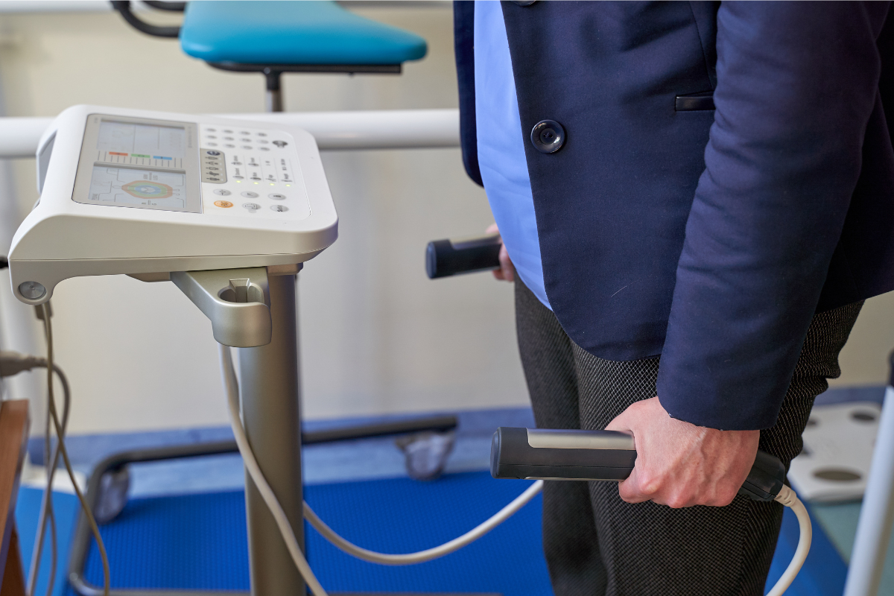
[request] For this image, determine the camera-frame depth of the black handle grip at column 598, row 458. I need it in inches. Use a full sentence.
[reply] The distance from the camera to the black handle grip at column 598, row 458 is 35.1 inches.
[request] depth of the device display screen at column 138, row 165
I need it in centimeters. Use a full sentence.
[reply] The depth of the device display screen at column 138, row 165 is 94.7 centimeters.
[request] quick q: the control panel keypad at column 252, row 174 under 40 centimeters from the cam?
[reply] No
